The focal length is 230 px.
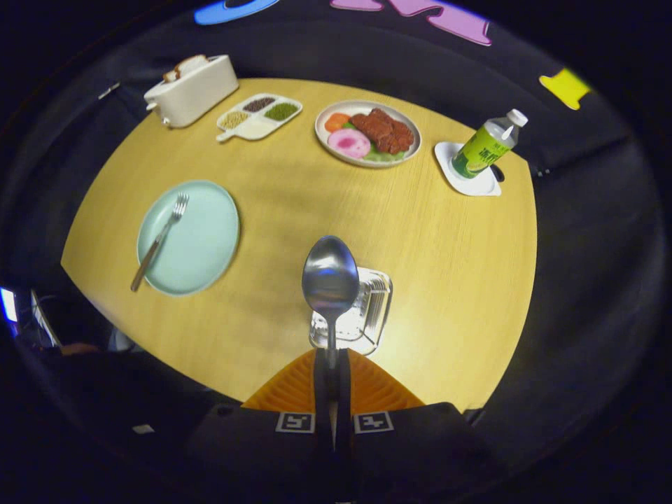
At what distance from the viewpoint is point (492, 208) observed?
35.5 cm

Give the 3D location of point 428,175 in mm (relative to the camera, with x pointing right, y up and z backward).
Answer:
(165, 158, -366)

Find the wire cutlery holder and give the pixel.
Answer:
(371, 308)

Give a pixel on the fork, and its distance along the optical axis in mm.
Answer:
(161, 239), 309 mm

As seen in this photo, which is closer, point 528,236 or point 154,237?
point 154,237

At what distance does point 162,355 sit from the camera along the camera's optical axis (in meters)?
0.27

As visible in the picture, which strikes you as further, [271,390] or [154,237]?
[154,237]

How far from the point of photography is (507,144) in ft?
0.74

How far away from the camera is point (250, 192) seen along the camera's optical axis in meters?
0.35

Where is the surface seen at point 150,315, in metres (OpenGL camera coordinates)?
(-0.324, -0.122, -0.288)

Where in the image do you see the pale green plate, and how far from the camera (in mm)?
[210,238], 321 mm

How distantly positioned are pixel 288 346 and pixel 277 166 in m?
0.33

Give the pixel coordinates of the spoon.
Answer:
[330,280]

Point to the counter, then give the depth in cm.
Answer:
(441, 231), 34.2 cm

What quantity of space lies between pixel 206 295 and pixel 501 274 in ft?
1.61

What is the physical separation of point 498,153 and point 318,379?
0.39m

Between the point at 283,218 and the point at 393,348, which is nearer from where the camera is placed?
the point at 393,348

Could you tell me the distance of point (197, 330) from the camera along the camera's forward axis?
11.43 inches

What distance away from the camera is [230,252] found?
307 mm

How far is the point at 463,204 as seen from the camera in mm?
354

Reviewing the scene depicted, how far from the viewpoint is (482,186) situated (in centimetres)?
35.7

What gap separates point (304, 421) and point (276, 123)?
49.1 centimetres
